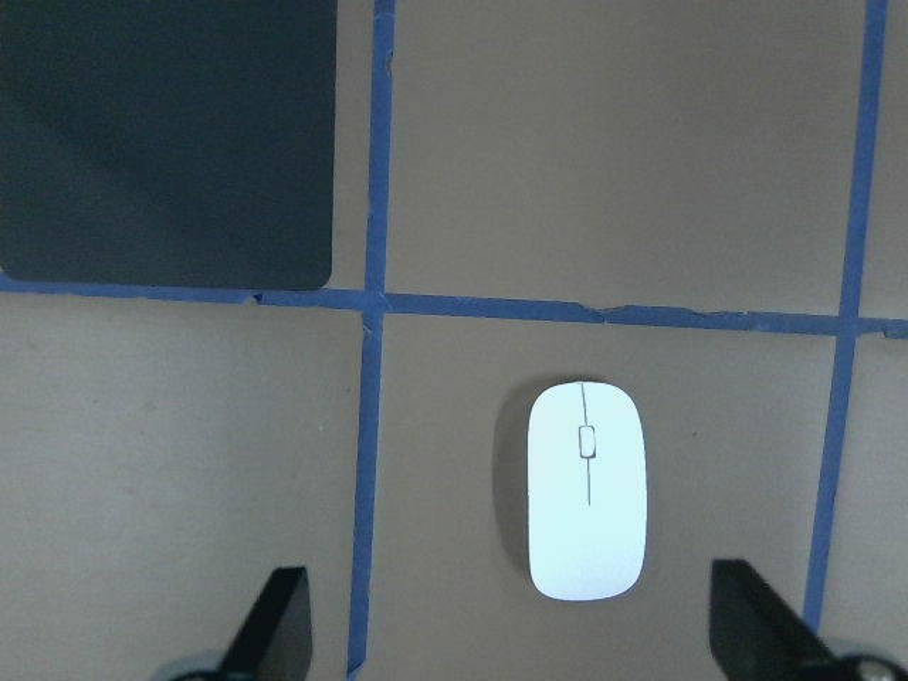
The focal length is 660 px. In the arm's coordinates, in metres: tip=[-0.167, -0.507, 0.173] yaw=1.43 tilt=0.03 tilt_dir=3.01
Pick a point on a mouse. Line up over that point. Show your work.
Mouse: pixel (585, 491)
Where the gripper would land: (482, 433)
Error right in the image ≈ 0.050 m
Error up in the image ≈ -0.027 m
Image right, in the arm's axes = (cos(yaw), sin(yaw)) = (cos(1.43), sin(1.43)) = (0.140, 0.990)
Image up, in the arm's axes = (-sin(yaw), cos(yaw)) = (-0.990, 0.140)
Move = error right * image right + error up * image up = 0.050 * (0.140, 0.990) + (-0.027) * (-0.990, 0.140) = (0.034, 0.046) m
New position = tip + move = (-0.167, -0.507) + (0.034, 0.046) = (-0.133, -0.461) m
Distance to move = sqrt(0.034^2 + 0.046^2) = 0.057 m
Already lined up (within 0.02 m)? 0.057 >= 0.02, so no
